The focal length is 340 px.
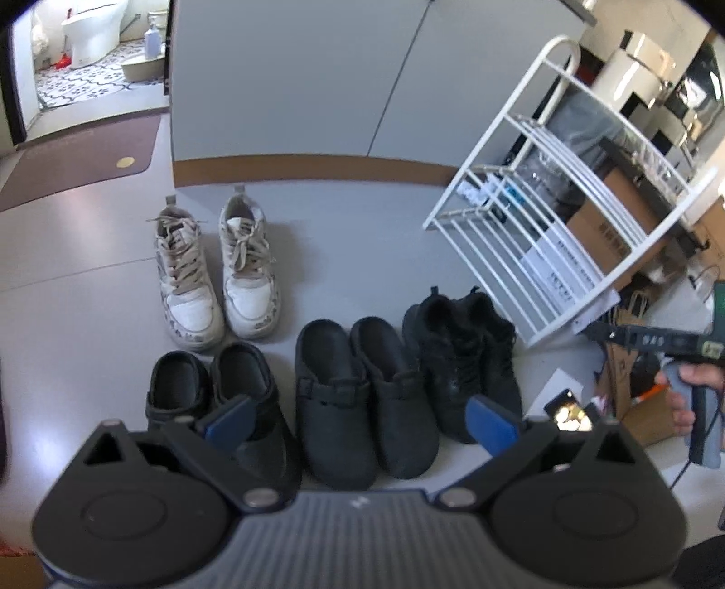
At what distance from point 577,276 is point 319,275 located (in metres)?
0.693

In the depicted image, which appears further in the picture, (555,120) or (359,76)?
(555,120)

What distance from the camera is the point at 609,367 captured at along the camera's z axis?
0.726 m

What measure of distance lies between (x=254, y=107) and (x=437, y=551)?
77.6 cm

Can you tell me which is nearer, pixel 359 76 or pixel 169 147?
pixel 359 76

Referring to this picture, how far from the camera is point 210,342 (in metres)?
0.513

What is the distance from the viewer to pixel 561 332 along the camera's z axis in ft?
2.775

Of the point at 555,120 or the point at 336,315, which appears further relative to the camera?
the point at 555,120

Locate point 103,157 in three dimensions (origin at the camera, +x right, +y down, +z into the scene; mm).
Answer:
(-766, -482, 692)

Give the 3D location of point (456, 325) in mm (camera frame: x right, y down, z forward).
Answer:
(186, 13, 630)

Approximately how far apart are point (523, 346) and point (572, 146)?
0.705 meters

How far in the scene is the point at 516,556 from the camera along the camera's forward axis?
0.134 ft

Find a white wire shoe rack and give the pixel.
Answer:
(557, 217)

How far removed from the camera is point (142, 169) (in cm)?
70.7

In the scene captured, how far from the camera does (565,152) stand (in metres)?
0.631

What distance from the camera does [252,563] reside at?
41mm

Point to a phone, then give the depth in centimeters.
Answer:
[566, 410], 64.2 centimeters

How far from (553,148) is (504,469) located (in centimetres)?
76.7

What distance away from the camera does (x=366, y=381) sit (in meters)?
0.498
